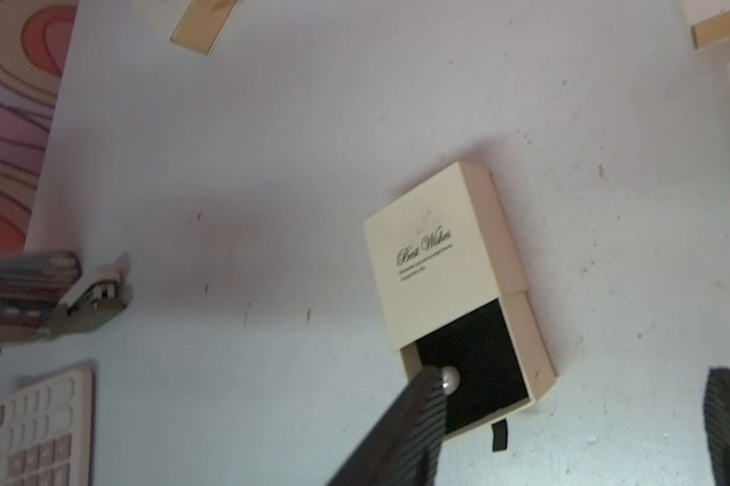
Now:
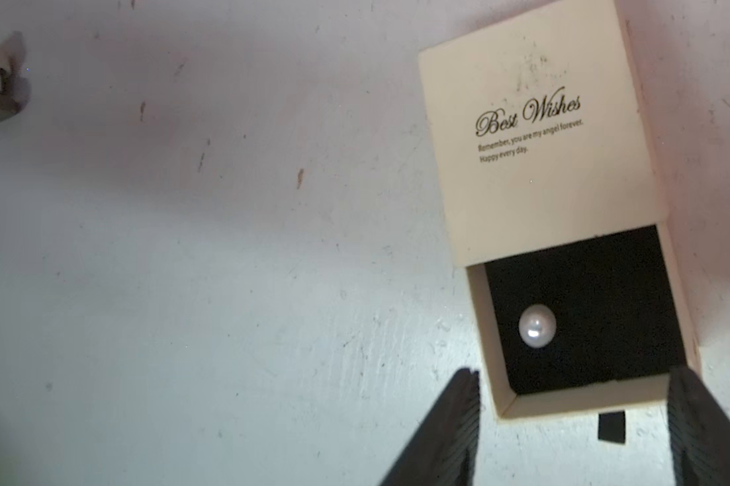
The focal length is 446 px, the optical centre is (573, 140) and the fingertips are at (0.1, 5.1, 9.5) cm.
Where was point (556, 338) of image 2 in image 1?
[461, 387]
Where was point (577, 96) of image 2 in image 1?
[448, 230]
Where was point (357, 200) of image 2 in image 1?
[343, 323]
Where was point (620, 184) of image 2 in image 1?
[475, 278]
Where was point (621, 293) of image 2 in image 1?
[491, 348]
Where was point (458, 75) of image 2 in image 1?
[385, 230]
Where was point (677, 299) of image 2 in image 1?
[518, 345]
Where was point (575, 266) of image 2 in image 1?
[463, 334]
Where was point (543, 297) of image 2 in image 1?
[450, 360]
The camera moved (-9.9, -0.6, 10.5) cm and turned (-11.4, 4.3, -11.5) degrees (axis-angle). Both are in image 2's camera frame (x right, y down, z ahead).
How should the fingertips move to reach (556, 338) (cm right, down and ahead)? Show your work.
Match in image 1: (461, 387)
Lens distortion: small
With the camera's turn undone = (461, 387) rotated by (11.4, -4.3, 11.5) degrees = (399, 258)
Shift in x = 399 - 556 = -157 px
Pixels from centre = 399 - 573 = -174 px
Depth = (focal length · move right - pixels from centre · move ahead) / shift = (446 · (-9.9) - (-174) · 10.5) / (-157) = (-4415.4 - (-1827)) / (-157) = -2588.4 / (-157) = 16.5 cm
Right of the camera ≈ -0.6 cm
Down from the camera ≈ 6.9 cm
Offset = (right, down, depth) - fingertips = (-0.6, 6.9, 16.5) - (0.1, 5.1, 9.5) = (-0.7, 1.8, 7.0) cm
Between the fingers? no
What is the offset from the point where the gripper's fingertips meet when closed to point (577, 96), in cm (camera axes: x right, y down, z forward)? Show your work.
Match in image 1: (448, 230)
Lens distortion: small
With the camera's turn undone = (448, 230) rotated by (11.4, -4.3, 11.5) degrees = (406, 112)
Shift in x = 406 - 577 = -171 px
Pixels from centre = 406 - 573 = -167 px
Depth = (focal length · move right - pixels from centre · move ahead) / shift = (446 · (-9.9) - (-167) · 10.5) / (-171) = (-4415.4 - (-1753.5)) / (-171) = -2661.9 / (-171) = 15.6 cm
Right of the camera = (x - centre x) · depth / focal length = (577 - 573) · 15.6 / 446 = 0.1 cm
Down from the camera = (y - centre y) · depth / focal length = (96 - 140) · 15.6 / 446 = -1.5 cm
Offset = (right, down, depth) - fingertips = (0.1, -1.5, 15.6) - (0.1, 5.1, 9.5) = (0.0, -6.6, 6.1) cm
Between the fingers? no
